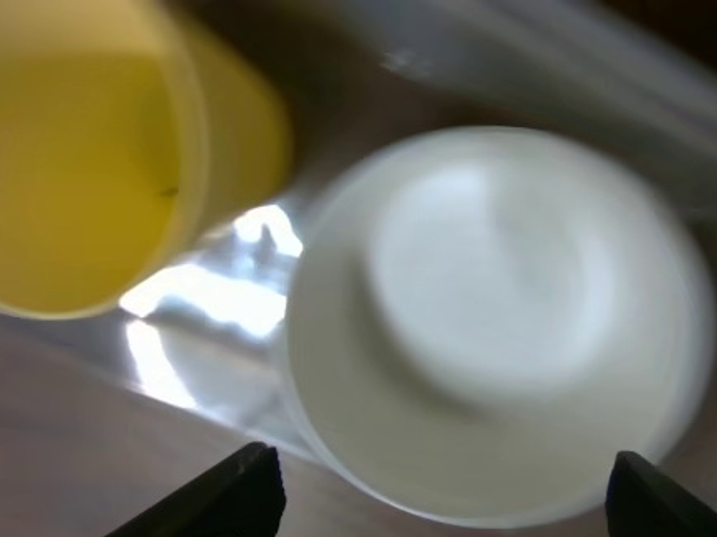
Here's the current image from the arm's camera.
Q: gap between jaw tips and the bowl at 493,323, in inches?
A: 4.9in
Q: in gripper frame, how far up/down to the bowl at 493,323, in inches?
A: 1.1in down
